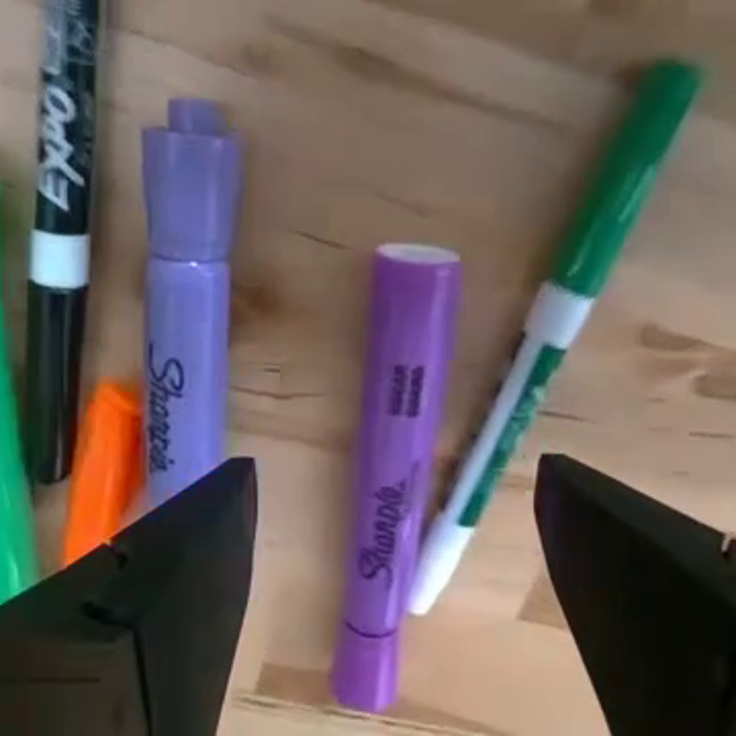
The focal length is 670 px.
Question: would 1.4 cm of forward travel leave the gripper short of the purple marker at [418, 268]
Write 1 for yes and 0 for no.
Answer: 1

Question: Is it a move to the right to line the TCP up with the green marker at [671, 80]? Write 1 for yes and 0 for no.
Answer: 1

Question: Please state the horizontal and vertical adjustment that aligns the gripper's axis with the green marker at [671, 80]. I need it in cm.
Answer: Right by 5.1 cm; up by 6.3 cm.

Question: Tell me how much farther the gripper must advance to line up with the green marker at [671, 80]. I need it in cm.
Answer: Approx. 4.0 cm.

